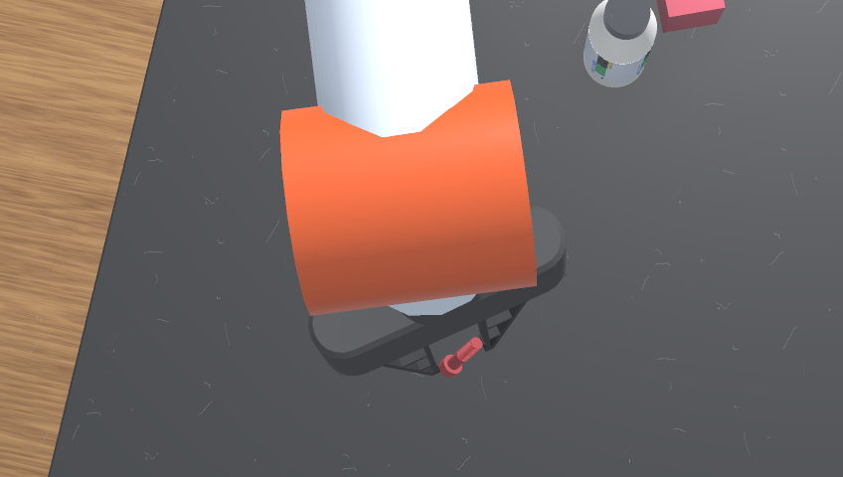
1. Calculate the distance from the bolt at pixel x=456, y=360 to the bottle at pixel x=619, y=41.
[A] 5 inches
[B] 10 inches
B
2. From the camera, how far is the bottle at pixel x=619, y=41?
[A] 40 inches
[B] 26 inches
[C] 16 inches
A
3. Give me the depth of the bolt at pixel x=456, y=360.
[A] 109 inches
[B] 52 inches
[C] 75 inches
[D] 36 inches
D
